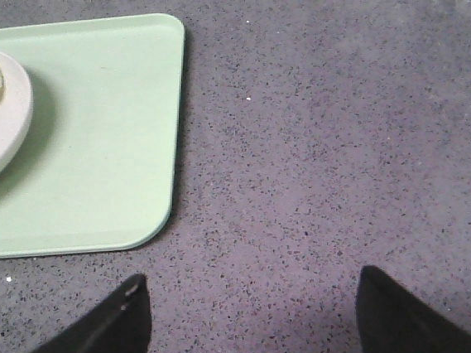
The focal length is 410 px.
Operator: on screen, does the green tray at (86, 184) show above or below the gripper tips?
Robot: In the picture, the green tray at (86, 184) is above the gripper tips.
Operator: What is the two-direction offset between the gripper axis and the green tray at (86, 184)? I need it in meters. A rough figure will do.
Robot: Shift 0.14 m left and 0.04 m down.
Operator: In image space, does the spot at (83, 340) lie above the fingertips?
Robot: No.
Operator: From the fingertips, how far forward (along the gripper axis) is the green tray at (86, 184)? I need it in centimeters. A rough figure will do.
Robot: 22 cm forward.
